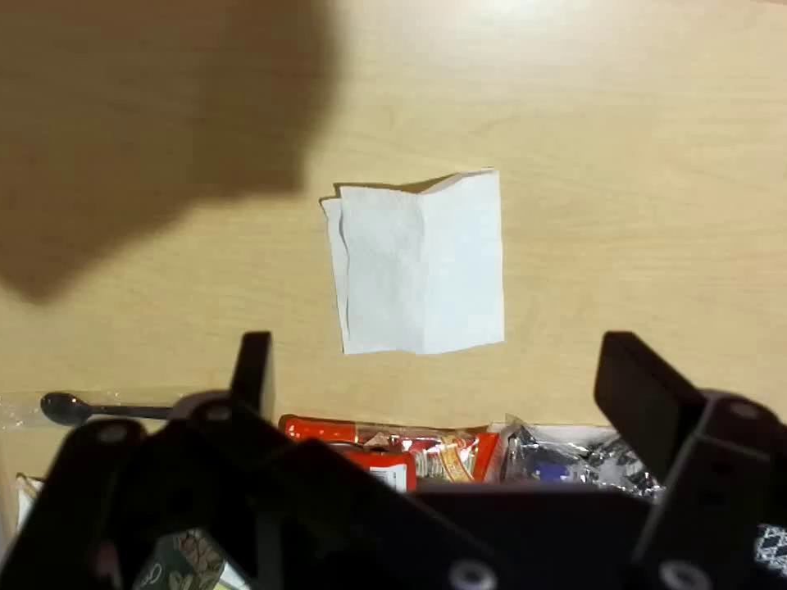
Operator: Would you mind estimating how wide the tissue is?
Robot: roughly 136 mm
